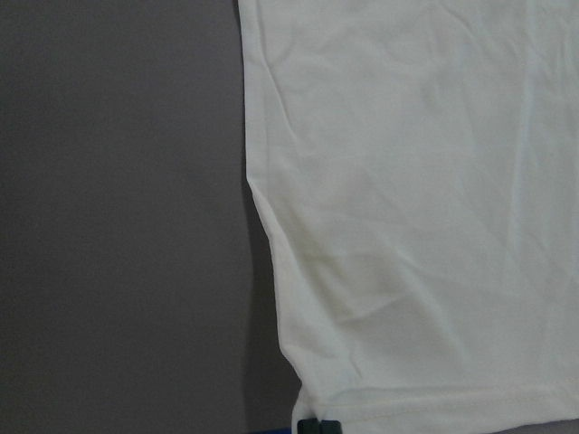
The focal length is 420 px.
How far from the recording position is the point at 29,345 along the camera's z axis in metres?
0.18

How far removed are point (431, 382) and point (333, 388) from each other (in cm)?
5.5

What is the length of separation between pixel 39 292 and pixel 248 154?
0.11 meters

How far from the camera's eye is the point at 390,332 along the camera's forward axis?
0.672ft

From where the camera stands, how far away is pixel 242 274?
0.20 metres

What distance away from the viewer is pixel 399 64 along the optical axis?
21.4 centimetres

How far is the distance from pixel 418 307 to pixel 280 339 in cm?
7.4

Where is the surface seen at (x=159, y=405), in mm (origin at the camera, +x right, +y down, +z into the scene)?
(-58, 82, 186)

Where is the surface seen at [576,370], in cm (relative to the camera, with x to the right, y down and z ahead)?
(15.3, 8.1, 22.3)

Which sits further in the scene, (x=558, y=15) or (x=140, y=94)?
(x=558, y=15)

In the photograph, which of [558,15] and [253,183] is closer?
[253,183]

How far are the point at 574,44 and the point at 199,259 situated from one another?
0.23m

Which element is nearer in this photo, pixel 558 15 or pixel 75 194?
pixel 75 194

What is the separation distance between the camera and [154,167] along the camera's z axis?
0.19m

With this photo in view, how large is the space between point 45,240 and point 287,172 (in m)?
0.11

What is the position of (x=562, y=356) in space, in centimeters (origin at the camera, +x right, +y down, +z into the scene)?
(14.4, 7.3, 22.2)

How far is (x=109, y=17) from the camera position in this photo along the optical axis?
0.19 m

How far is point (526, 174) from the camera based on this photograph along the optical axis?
8.87 inches

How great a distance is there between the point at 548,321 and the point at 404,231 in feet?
0.31

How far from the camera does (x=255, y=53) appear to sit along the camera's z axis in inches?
8.00

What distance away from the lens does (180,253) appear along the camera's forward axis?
7.55 inches
